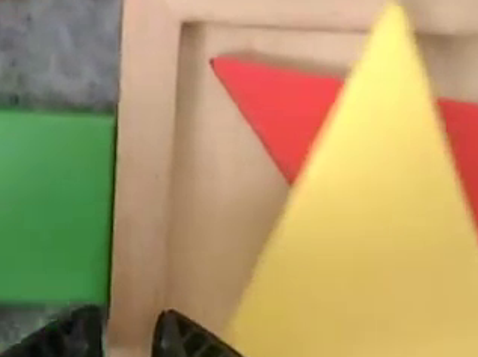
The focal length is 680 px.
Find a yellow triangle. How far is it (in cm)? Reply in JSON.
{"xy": [368, 312], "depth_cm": 11.7}
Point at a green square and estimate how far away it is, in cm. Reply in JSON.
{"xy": [12, 184], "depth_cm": 12.0}
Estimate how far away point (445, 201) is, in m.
0.11
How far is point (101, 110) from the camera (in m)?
0.13
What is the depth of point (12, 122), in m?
0.12
